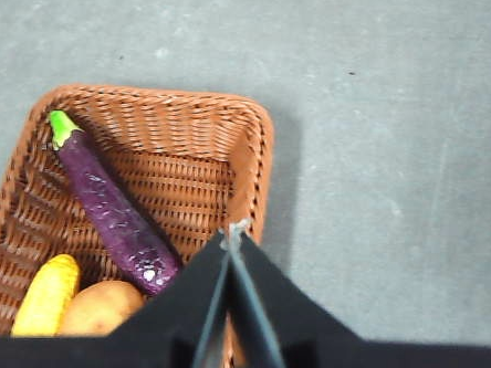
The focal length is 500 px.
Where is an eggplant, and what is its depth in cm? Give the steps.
Pixel: (112, 214)
Edges: (86, 216), (122, 188)
Apparent size = sqrt((122 - 86)^2 + (216 - 188)^2) = 46 px
Actual size ≈ 3.3 cm
Depth = focal length * actual size / apparent size = 500 * 3.3 / 46 = 35.9 cm
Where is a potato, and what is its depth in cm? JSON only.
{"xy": [101, 306], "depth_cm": 31.7}
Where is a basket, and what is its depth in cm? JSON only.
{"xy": [239, 126], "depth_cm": 39.0}
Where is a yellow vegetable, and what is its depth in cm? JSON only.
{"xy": [45, 296], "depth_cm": 33.9}
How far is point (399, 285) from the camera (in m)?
0.375
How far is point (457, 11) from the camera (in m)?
0.482
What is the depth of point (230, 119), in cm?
39.0
